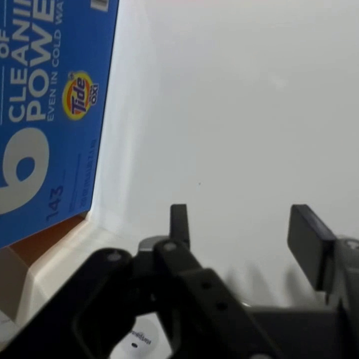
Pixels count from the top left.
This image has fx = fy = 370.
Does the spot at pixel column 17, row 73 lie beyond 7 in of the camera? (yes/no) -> Yes
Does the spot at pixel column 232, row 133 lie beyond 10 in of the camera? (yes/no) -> Yes
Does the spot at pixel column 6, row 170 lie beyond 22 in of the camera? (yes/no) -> No
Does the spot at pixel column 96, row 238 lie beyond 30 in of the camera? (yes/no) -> No
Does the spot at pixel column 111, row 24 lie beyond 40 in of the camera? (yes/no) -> No
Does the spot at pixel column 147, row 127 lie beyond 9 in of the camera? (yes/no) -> Yes
